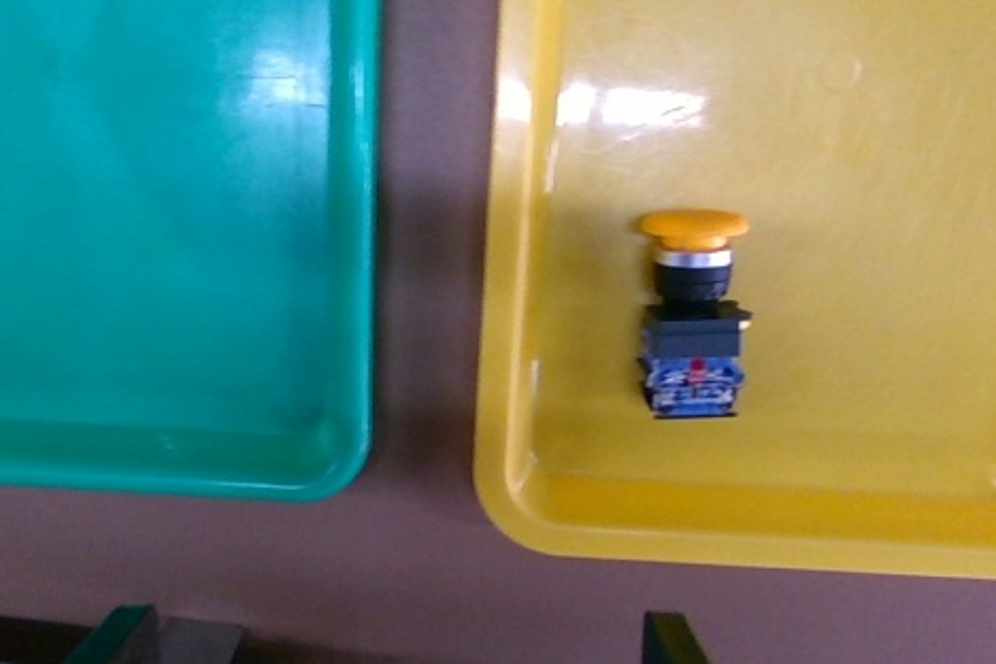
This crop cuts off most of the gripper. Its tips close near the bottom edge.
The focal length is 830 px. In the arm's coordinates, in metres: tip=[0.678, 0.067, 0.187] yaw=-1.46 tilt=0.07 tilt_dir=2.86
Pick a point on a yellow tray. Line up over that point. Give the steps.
Yellow tray: at (848, 32)
Spot straight below the gripper: (444, 395)
Offset right in the picture ≈ 0.157 m
Offset up in the picture ≈ 0.144 m
Picture right, in the arm's axes = (cos(yaw), sin(yaw)) = (cos(-1.46), sin(-1.46)) = (0.111, -0.994)
Picture up, in the arm's axes = (-sin(yaw), cos(yaw)) = (0.994, 0.111)
Move = offset right × picture right + offset up × picture up = 0.157 × (0.111, -0.994) + 0.144 × (0.994, 0.111) = (0.161, -0.140) m
Target = tip + move = (0.678, 0.067) + (0.161, -0.140) = (0.839, -0.073) m
Distance to move = √(0.161² + (-0.140)²) = 0.213 m
Lined up before moving (within 0.02 m)? 0.213 ≥ 0.02, so no
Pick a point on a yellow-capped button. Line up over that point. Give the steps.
Yellow-capped button: at (677, 228)
Spot straight below the gripper: (444, 395)
Offset right in the picture ≈ 0.089 m
Offset up in the picture ≈ 0.071 m
Picture right, in the arm's axes = (cos(yaw), sin(yaw)) = (cos(-1.46), sin(-1.46)) = (0.111, -0.994)
Picture up, in the arm's axes = (-sin(yaw), cos(yaw)) = (0.994, 0.111)
Move = offset right × picture right + offset up × picture up = 0.089 × (0.111, -0.994) + 0.071 × (0.994, 0.111) = (0.080, -0.081) m
Target = tip + move = (0.678, 0.067) + (0.080, -0.081) = (0.758, -0.014) m
Distance to move = √(0.080² + (-0.081)²) = 0.114 m
Lined up before moving (within 0.02 m)? 0.114 ≥ 0.02, so no
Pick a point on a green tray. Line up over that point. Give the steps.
Green tray: at (77, 62)
Spot straight below the gripper: (444, 395)
Offset right in the picture ≈ -0.142 m
Offset up in the picture ≈ 0.138 m
Picture right, in the arm's axes = (cos(yaw), sin(yaw)) = (cos(-1.46), sin(-1.46)) = (0.111, -0.994)
Picture up, in the arm's axes = (-sin(yaw), cos(yaw)) = (0.994, 0.111)
Move = offset right × picture right + offset up × picture up = -0.142 × (0.111, -0.994) + 0.138 × (0.994, 0.111) = (0.121, 0.156) m
Target = tip + move = (0.678, 0.067) + (0.121, 0.156) = (0.799, 0.223) m
Distance to move = √(0.121² + 0.156²) = 0.197 m
Lined up before moving (within 0.02 m)? 0.197 ≥ 0.02, so no
